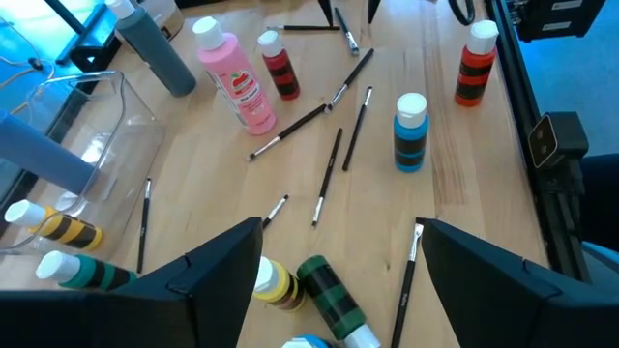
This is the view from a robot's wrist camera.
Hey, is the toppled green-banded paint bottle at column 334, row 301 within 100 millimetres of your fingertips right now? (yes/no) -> No
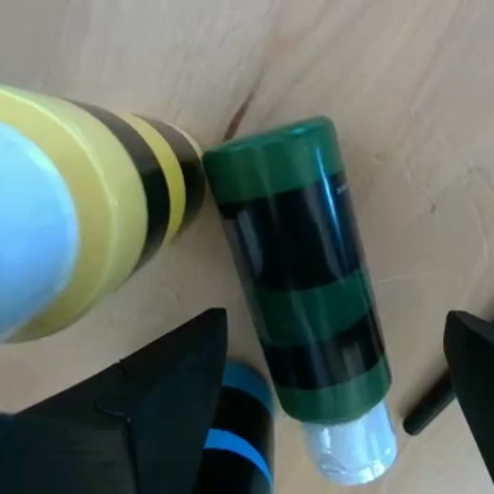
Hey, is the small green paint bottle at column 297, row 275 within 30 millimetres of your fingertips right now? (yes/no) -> Yes
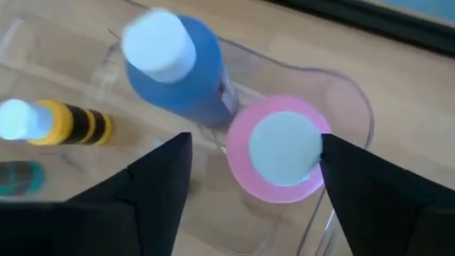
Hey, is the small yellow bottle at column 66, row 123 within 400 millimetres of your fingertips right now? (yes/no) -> Yes
